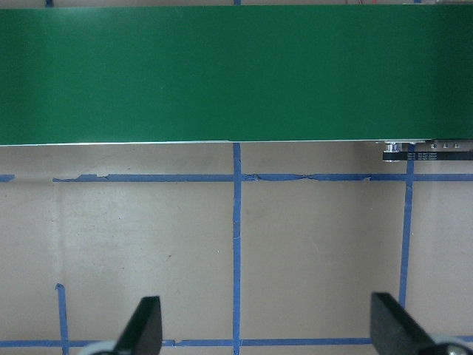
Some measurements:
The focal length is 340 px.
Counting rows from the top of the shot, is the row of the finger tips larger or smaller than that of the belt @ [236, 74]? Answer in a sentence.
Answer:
The row number is larger for the finger tips.
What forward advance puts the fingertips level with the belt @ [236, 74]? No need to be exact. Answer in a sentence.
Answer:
The forward distance from the fingertips along the gripper's axis to the belt @ [236, 74] is 24 centimeters.
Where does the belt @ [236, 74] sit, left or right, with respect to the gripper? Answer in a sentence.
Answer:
The belt @ [236, 74] is positioned to the gripper's left.
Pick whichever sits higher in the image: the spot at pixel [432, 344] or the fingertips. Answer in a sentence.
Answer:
In the image, the fingertips appear higher than the spot at pixel [432, 344].
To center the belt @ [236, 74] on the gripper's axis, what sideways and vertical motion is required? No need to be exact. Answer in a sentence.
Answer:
The in-plane displacement from the gripper axis to the belt @ [236, 74] amounts to 1 centimeter to the left and 15 centimeters up.
